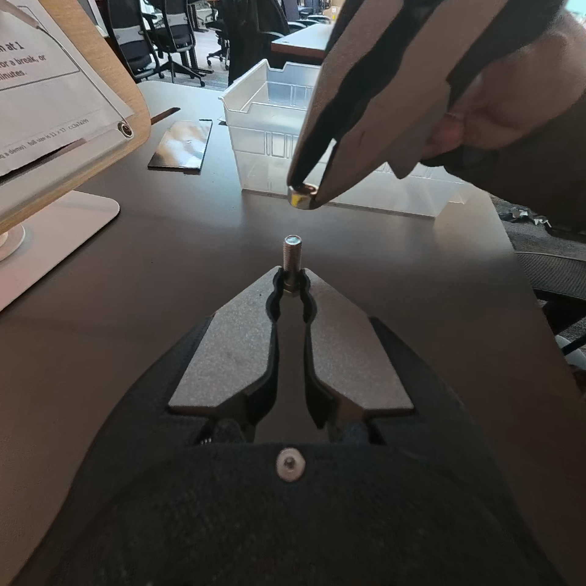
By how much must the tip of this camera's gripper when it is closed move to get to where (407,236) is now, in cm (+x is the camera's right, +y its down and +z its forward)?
(14.0, -5.3, 14.6)

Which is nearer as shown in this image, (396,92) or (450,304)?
(396,92)

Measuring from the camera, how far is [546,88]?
5.20 inches

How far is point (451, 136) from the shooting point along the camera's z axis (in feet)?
0.53

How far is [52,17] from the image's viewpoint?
194 mm

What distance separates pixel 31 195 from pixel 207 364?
177mm

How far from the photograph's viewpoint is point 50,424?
0.501ft

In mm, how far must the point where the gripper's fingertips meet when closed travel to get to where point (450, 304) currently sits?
175

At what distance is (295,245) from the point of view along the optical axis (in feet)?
0.41

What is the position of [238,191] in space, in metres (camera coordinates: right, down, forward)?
(-0.074, -0.137, 0.332)

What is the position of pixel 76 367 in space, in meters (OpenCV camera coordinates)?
(-0.154, 0.053, 0.175)

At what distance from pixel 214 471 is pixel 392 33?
180 mm

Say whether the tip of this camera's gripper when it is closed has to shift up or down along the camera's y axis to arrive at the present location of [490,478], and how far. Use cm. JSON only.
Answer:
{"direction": "down", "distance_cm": 5.4}

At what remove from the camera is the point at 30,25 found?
7.09 inches

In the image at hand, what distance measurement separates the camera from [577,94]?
0.14 meters

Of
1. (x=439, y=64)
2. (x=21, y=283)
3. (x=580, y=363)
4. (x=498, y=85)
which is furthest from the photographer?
(x=580, y=363)

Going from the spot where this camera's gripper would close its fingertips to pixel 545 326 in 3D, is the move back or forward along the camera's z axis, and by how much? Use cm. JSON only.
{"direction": "forward", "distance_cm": 7.5}

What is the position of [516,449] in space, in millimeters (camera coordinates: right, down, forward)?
(148, 103, 163)

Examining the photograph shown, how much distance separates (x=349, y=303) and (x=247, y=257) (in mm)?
175

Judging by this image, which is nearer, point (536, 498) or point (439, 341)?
point (536, 498)

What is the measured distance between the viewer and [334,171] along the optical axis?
0.368 feet

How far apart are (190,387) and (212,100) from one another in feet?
2.25

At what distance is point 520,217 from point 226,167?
2.18 metres

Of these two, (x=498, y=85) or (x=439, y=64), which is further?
(x=498, y=85)

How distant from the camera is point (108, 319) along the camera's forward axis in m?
0.20

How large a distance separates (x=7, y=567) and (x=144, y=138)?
1.038ft

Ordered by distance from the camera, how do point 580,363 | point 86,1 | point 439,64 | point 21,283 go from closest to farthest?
point 439,64 → point 21,283 → point 86,1 → point 580,363
